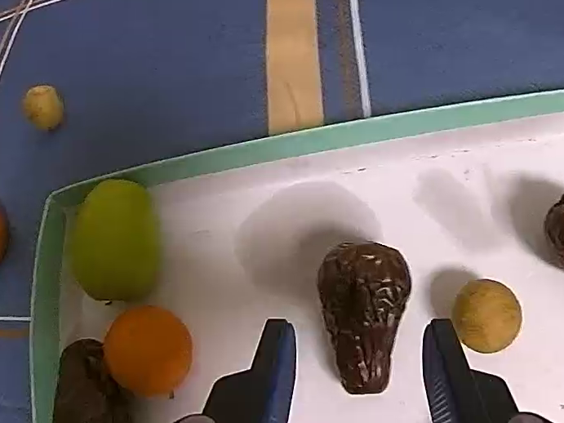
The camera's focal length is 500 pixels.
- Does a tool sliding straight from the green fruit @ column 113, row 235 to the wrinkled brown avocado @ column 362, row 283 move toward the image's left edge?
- no
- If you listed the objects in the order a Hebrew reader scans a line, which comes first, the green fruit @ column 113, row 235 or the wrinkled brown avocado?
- the wrinkled brown avocado
